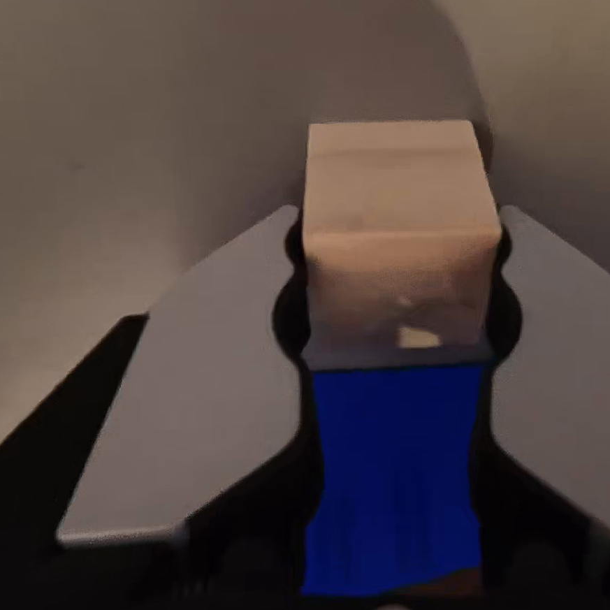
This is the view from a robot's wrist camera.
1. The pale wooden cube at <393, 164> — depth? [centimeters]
Close to 11.9 centimeters.
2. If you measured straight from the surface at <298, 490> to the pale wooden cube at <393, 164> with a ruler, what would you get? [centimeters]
They're about 7.2 centimeters apart.
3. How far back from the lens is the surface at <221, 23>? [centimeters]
Roughly 11.6 centimeters from the viewpoint.
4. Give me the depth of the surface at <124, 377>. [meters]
Maybe 0.087 meters.
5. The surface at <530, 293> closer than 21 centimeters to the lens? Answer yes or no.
yes
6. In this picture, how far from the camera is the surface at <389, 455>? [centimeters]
18.5 centimeters, roughly.
